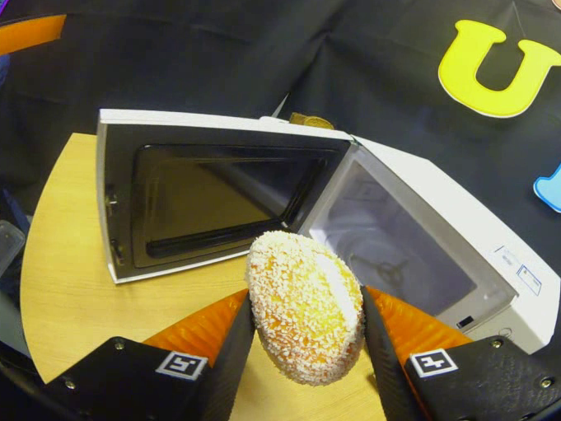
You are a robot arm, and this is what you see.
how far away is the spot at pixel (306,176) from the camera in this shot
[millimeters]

approx. 394 millimetres

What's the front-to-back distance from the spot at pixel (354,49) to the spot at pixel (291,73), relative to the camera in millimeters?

approx. 248 millimetres

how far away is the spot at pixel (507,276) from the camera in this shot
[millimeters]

approx. 180 millimetres

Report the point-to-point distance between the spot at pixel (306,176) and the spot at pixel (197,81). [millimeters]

approx. 913 millimetres

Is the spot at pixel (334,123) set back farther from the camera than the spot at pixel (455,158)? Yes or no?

yes

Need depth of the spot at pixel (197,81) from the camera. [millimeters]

approx. 982 millimetres

